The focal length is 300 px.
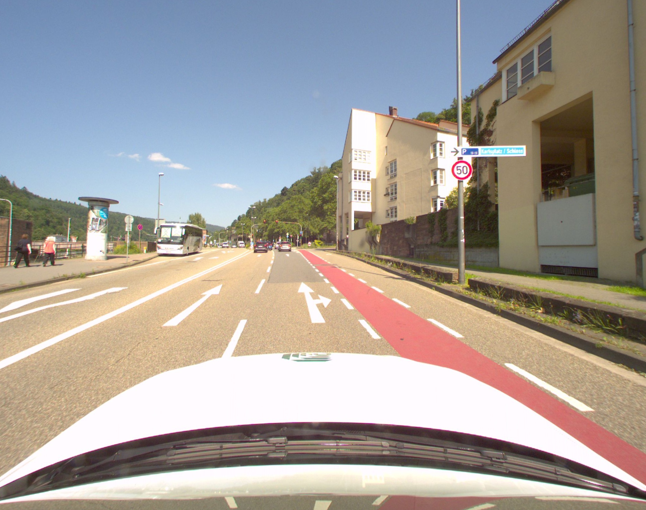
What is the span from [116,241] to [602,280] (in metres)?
36.6

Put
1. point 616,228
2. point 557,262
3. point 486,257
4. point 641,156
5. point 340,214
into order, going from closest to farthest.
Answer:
point 641,156 < point 616,228 < point 557,262 < point 486,257 < point 340,214

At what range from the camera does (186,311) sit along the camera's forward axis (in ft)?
21.2

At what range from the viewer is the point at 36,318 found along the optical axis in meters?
5.95

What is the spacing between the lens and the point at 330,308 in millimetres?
6911

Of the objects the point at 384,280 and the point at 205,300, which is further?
the point at 384,280

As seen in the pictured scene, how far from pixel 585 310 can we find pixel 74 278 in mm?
16461

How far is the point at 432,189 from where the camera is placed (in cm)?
3036

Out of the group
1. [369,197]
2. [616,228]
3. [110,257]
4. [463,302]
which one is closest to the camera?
[463,302]

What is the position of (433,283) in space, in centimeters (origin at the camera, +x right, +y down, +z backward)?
(338, 86, -972)

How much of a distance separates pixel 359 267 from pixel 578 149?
445 inches

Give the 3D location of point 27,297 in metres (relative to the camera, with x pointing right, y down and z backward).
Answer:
(-8.75, 1.23, -8.41)

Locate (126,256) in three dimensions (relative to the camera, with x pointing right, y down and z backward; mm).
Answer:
(-17144, 149, -25199)

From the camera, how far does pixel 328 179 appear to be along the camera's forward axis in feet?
255

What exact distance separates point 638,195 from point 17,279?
66.3 feet

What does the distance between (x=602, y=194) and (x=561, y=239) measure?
188cm

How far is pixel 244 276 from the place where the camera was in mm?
12875

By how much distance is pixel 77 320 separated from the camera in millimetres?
5684

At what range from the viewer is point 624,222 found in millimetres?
9041

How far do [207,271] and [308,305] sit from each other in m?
9.75

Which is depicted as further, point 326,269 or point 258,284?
point 326,269

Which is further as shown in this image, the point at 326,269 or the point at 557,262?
the point at 326,269

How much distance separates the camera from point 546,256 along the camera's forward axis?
11.7m
